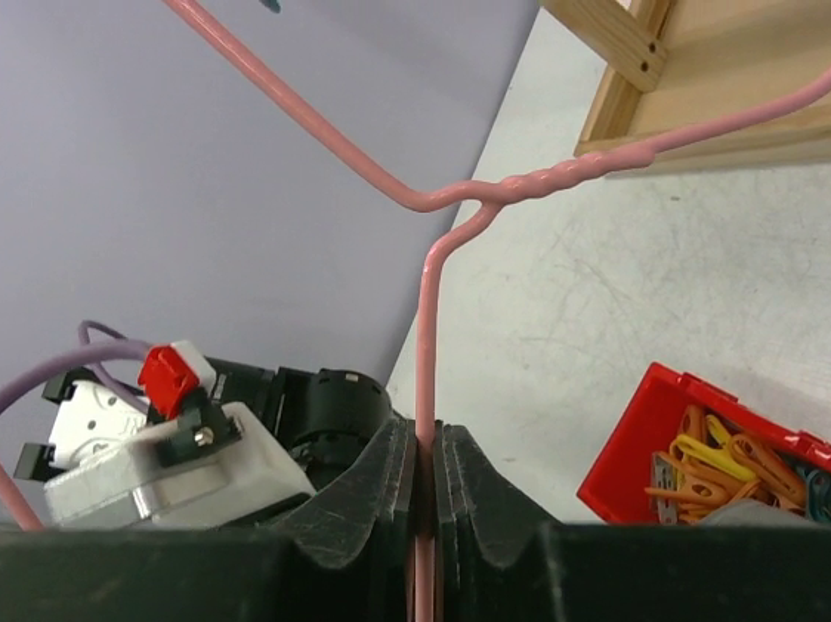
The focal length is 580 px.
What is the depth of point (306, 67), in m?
0.752
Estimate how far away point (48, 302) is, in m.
0.684
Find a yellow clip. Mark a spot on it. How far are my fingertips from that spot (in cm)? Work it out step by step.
Where the fingertips would meet: pixel (416, 426), depth ≈ 14.9 cm
Yellow clip: pixel (685, 443), depth ≈ 42.5 cm
Forward = object depth − fingertip depth = 42.5 − 14.9 = 27.6 cm
Right of the fingertips ≈ 19.2 cm
Down from the fingertips ≈ 4.8 cm
Straight-line distance = √(forward² + right² + down²) = √(27.6² + 19.2² + 4.8²) = 34.0 cm
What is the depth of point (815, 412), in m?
0.400
